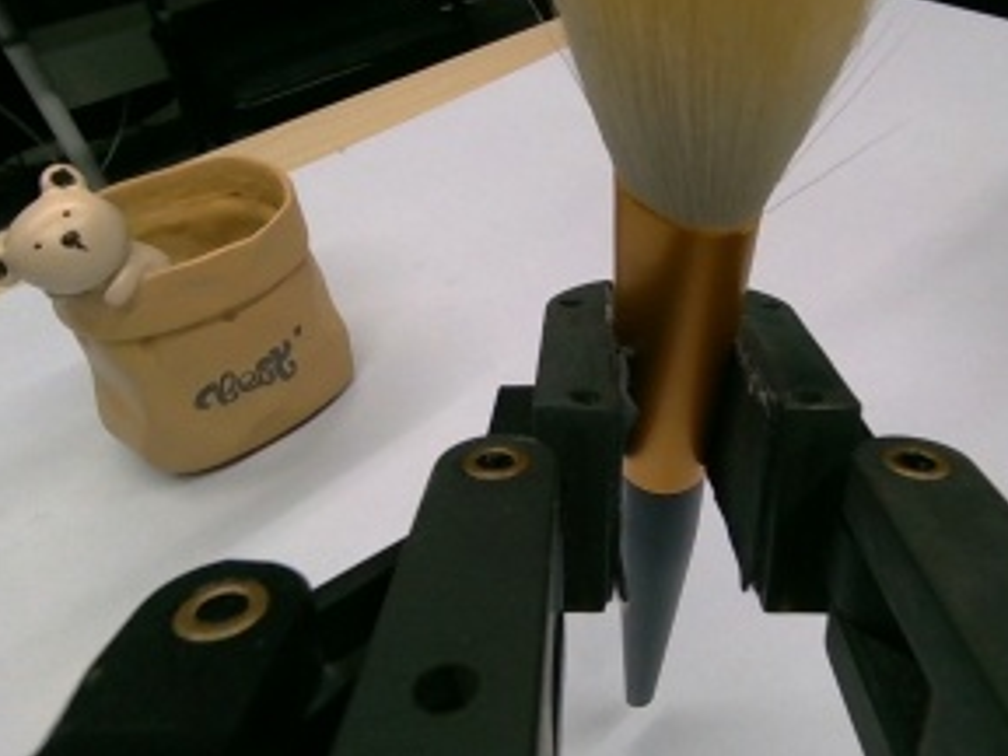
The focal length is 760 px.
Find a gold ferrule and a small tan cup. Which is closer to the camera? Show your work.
Gold ferrule: pixel (680, 267), depth ≈ 8.4 cm
Small tan cup: pixel (218, 358), depth ≈ 23.3 cm
Compare the depths: 8.4 < 23.3
Closer to the camera: gold ferrule
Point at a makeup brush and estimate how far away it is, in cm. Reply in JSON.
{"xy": [712, 15], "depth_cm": 6.4}
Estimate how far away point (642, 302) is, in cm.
8.9
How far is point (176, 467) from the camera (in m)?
0.25
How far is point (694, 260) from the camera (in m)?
0.08
